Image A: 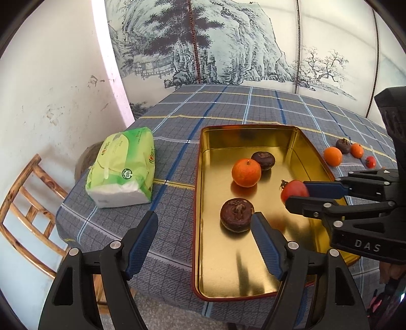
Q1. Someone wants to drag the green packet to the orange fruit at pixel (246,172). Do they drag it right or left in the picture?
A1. right

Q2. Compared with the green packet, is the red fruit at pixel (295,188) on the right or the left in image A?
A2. right

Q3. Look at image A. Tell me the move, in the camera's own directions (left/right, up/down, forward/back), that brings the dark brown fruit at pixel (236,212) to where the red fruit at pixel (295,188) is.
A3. right 5.9 cm, then up 2.7 cm, then back 2.3 cm

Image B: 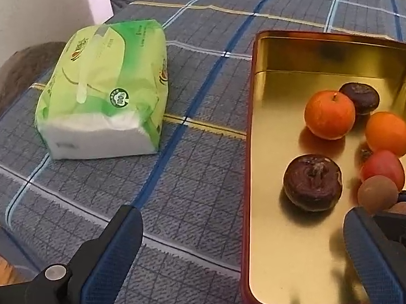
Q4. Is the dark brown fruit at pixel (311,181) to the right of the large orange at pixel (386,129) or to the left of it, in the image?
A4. left

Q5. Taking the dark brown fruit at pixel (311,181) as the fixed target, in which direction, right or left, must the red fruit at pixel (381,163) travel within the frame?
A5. left

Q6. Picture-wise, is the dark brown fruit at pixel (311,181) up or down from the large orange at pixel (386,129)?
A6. down

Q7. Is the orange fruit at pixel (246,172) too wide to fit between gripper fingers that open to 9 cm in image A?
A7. no

